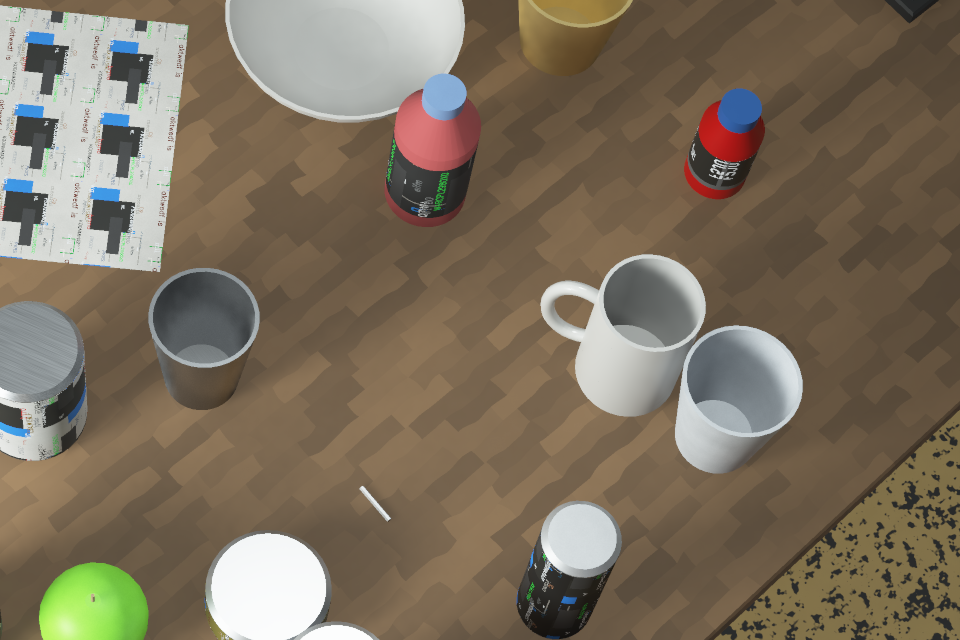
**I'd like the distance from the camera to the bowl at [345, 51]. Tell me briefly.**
That's 1.97 m.

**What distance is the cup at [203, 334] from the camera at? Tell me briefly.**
It's roughly 1.84 m from the lens.

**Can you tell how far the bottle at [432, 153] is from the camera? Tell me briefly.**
It's about 1.82 m away.

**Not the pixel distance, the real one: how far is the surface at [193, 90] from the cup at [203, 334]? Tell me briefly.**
approx 0.21 m

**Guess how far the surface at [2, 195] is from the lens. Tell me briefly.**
It's about 1.88 m away.

